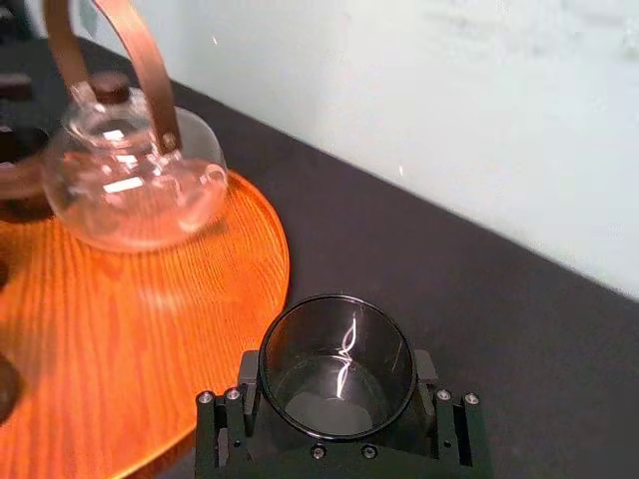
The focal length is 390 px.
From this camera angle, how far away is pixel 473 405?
14.9 centimetres

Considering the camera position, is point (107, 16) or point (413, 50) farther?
point (413, 50)

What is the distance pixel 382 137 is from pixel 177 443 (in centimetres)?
32.5

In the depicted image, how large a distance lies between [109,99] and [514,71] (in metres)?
0.300

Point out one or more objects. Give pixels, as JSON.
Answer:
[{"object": "glass", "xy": [338, 362]}]

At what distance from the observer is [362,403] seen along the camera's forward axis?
19.0 cm

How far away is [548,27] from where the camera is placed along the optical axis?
269 millimetres

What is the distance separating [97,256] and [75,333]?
0.246 ft

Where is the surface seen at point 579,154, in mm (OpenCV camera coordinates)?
(196, -70, 296)

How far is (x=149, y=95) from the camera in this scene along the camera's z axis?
0.243 meters

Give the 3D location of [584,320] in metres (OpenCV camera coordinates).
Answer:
(0.199, 0.057, 0.296)

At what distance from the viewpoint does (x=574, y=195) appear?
0.313 metres

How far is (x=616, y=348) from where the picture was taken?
27.9cm

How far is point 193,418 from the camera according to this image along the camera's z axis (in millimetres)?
228

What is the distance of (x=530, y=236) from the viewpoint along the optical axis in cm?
35.4

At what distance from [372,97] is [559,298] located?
0.248 meters

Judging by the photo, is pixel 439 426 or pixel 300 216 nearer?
pixel 439 426

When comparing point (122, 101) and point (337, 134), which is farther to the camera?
point (337, 134)
